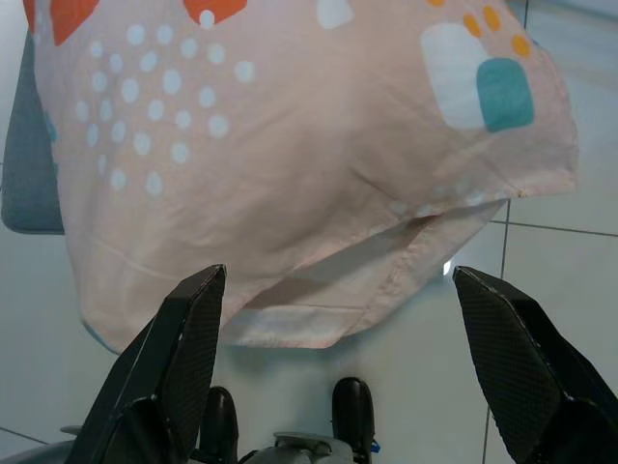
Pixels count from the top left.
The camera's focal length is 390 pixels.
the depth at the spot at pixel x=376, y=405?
726 millimeters
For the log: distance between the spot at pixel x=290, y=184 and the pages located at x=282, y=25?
No pages in view, so I can't say.
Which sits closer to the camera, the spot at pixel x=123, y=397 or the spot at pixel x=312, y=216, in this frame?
the spot at pixel x=123, y=397
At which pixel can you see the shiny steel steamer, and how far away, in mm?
I can't tell, because I don't see any shiny steel steamer.
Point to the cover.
x=333, y=305
